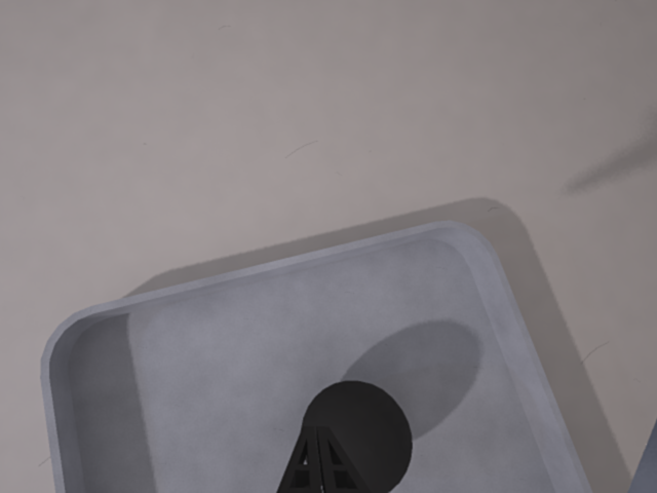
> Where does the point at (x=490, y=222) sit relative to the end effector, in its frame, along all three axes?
Right: 15.3cm / up: 6.7cm / forward: 21.7cm
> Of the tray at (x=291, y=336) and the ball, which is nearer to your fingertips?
The ball
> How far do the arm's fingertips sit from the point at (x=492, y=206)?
About 28.3cm
